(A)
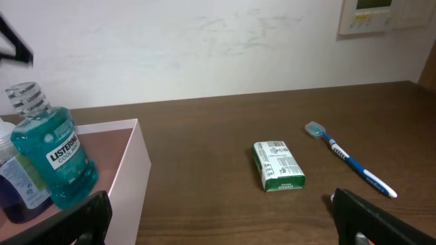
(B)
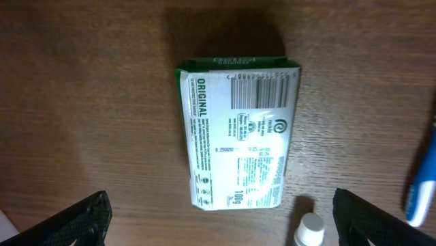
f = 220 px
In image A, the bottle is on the left.
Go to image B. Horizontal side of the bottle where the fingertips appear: left
